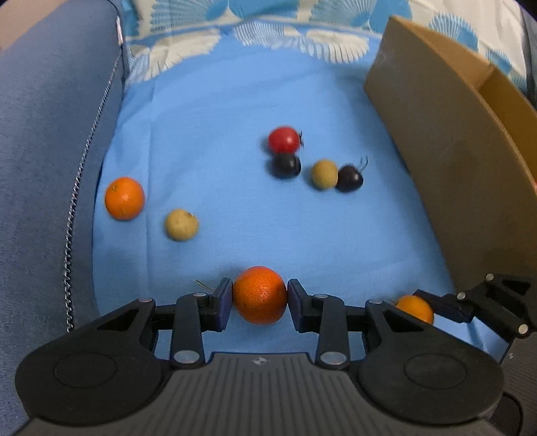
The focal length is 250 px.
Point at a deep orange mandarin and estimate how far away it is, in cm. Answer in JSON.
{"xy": [260, 295], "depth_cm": 13.7}
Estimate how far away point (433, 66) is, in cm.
17.4
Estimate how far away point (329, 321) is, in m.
0.080
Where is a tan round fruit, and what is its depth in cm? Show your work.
Location: (181, 224)
Edge pixels: (164, 225), (199, 225)
Size in the image = 199 - 164 = 35 px
Real size: about 2.9 cm
Distance from the camera = focal length * real size / size in the image = 250 * 2.9 / 35 = 20.7 cm
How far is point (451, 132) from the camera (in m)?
0.179
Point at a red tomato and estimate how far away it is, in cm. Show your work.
Location: (284, 139)
Edge pixels: (267, 140), (300, 140)
Size in the image = 300 - 267 = 33 px
Real size: about 3.3 cm
Distance from the camera = focal length * real size / size in the image = 250 * 3.3 / 33 = 25.0 cm
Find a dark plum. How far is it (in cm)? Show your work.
Location: (285, 165)
Edge pixels: (271, 166), (301, 165)
Size in the image = sqrt((301 - 271)^2 + (166 - 165)^2) = 30 px
Real size: about 2.9 cm
Distance from the camera = focal length * real size / size in the image = 250 * 2.9 / 30 = 24.2 cm
